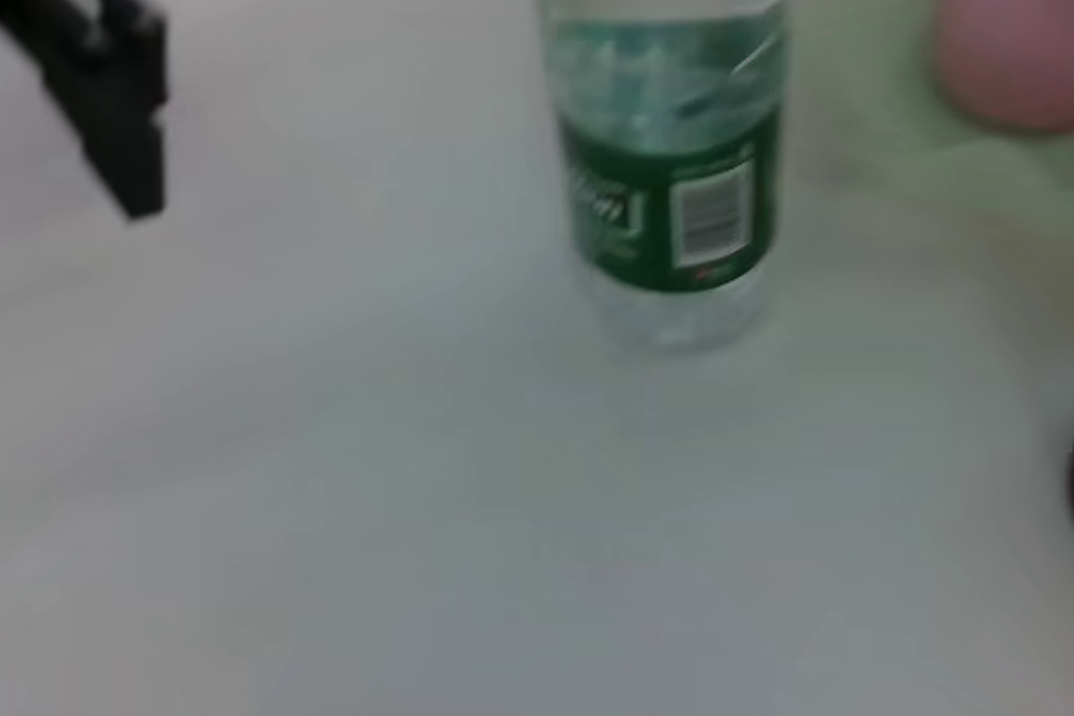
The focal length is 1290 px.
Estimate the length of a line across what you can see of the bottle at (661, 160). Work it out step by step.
Real span ~ 5.4 cm
Edge pixels: (567, 160), (777, 160)
Apparent span = 777 - 567 = 210 px
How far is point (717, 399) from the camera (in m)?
0.374
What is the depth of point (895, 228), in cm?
40.9
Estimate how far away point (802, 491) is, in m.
0.357
